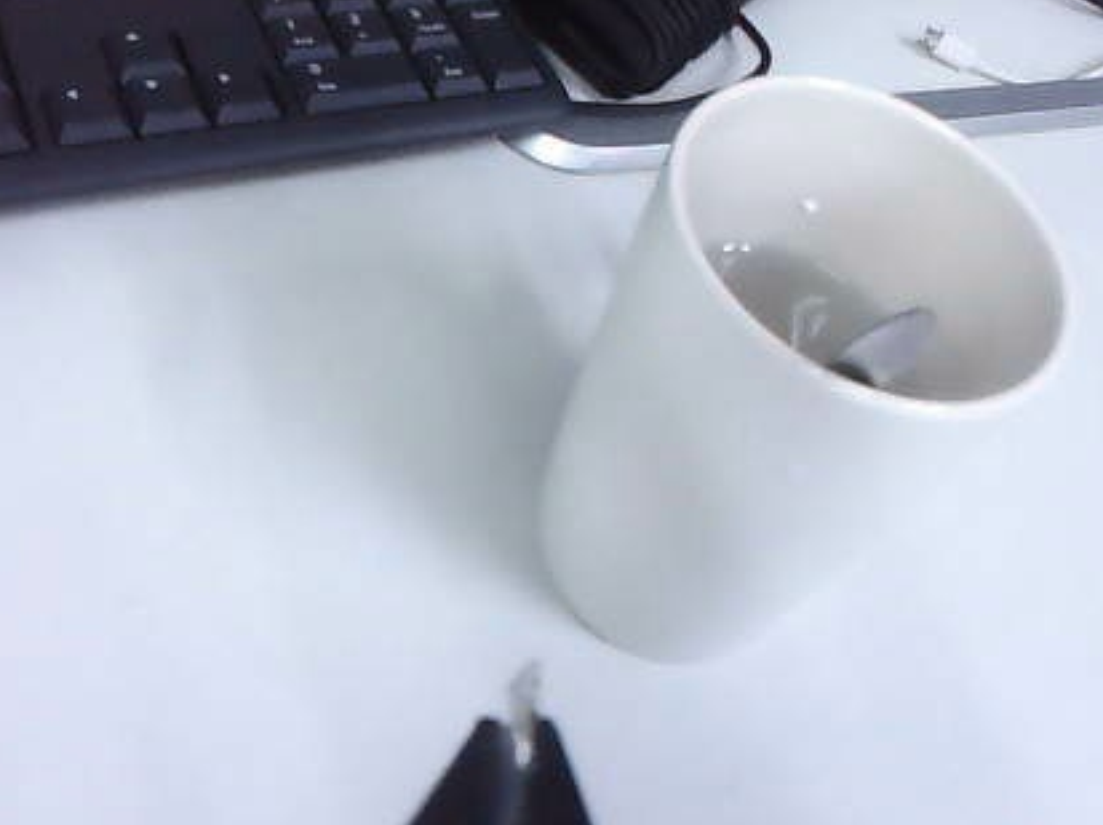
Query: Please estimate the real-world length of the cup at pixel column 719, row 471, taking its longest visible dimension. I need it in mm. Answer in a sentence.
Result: The actual length of the cup at pixel column 719, row 471 is close to 138 mm.
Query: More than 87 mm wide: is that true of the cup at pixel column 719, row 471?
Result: No.
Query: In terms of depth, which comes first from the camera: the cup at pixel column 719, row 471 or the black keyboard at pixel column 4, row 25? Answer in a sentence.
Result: Between the cup at pixel column 719, row 471 and the black keyboard at pixel column 4, row 25, the one that comes first in depth is the cup.
